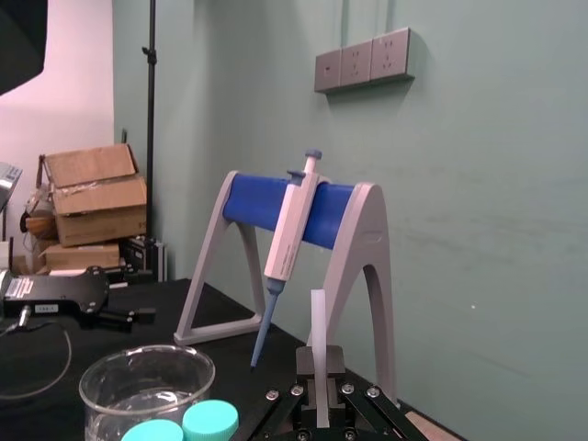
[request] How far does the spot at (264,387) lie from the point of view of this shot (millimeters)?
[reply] 466 mm
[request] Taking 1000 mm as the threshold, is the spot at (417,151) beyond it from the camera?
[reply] no
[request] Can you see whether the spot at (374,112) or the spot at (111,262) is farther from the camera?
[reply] the spot at (111,262)
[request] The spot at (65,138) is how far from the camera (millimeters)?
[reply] 2275 mm
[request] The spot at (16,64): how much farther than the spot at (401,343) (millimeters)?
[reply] 268 mm
